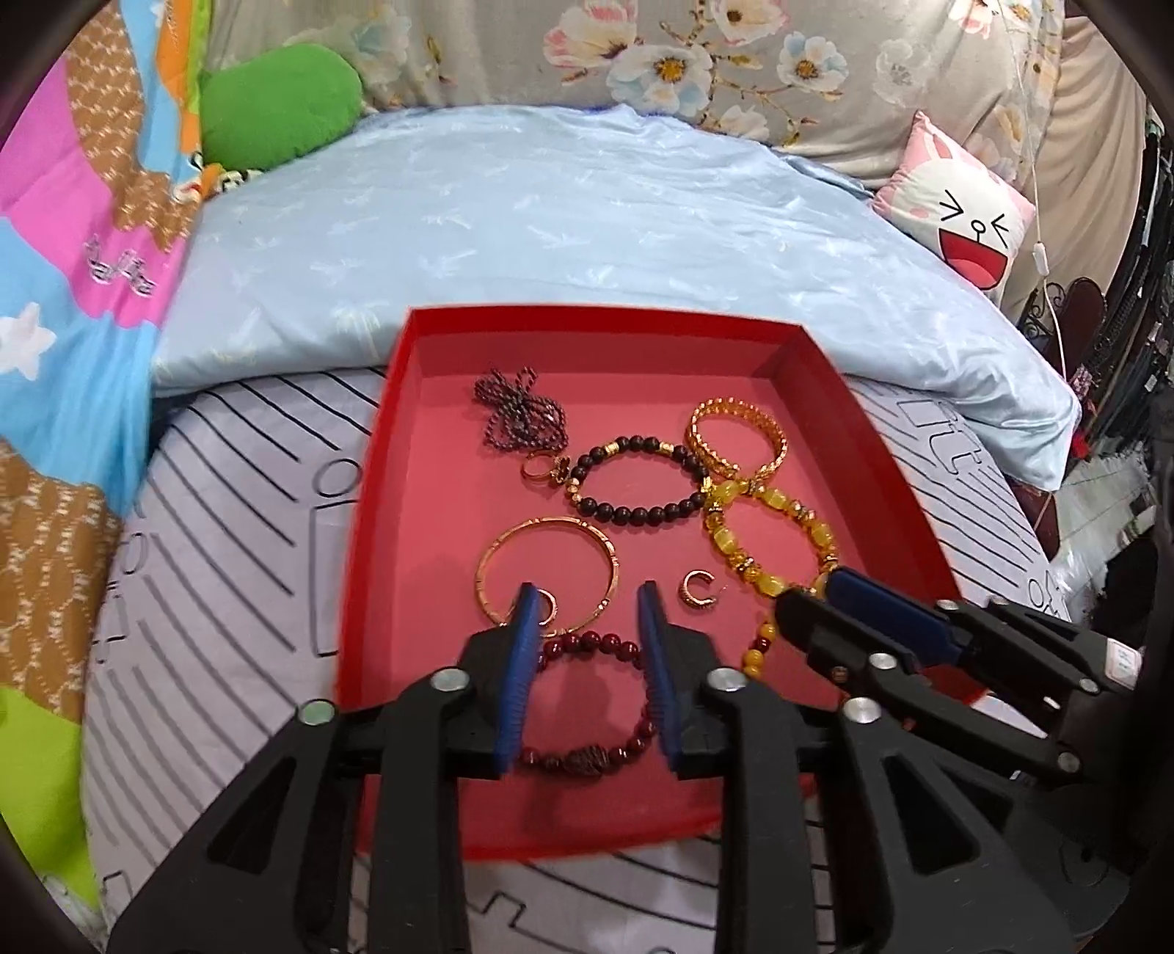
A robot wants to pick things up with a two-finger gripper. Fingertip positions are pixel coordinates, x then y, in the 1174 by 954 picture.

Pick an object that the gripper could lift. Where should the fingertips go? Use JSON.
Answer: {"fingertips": [[635, 299], [645, 348]]}

